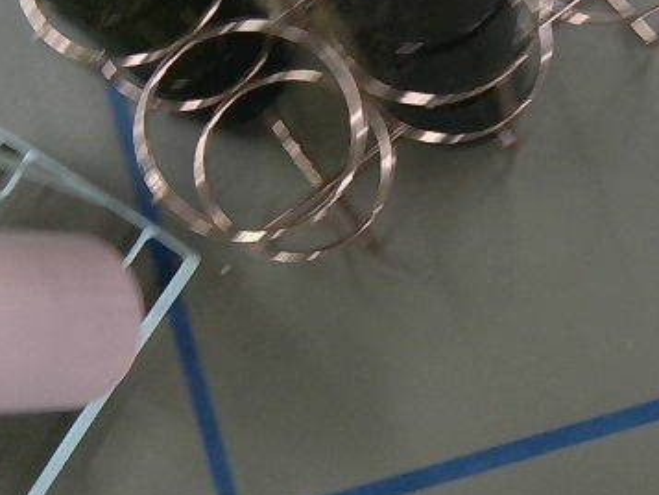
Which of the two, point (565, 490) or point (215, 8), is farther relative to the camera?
point (565, 490)

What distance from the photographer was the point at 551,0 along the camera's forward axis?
0.40 metres

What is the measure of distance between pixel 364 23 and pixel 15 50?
10.48 inches

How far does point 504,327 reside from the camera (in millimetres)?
406

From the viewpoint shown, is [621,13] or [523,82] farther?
[621,13]

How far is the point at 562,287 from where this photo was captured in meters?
0.40

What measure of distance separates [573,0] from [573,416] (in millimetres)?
204

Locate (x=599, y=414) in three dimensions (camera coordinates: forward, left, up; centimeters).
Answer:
(39.1, -12.6, -7.8)

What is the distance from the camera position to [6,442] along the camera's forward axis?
17.87 inches

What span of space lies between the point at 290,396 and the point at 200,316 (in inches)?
2.42

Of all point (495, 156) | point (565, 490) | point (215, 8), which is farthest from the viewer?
point (495, 156)

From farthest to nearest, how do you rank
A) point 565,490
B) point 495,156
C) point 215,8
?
point 495,156 > point 565,490 > point 215,8

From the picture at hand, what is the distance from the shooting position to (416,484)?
0.41m

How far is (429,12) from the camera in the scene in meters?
0.28

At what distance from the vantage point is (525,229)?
41.0 centimetres

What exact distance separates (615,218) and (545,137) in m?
0.05

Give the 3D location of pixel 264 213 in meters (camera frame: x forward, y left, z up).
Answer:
(0.441, 0.032, 0.017)

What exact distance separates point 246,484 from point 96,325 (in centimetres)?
12.0

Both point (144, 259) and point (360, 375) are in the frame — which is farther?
point (144, 259)

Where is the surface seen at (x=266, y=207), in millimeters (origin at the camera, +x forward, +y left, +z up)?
(441, 31, 20)

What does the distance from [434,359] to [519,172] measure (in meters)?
0.10

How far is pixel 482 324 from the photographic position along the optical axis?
1.342ft

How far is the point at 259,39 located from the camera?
1.306 ft
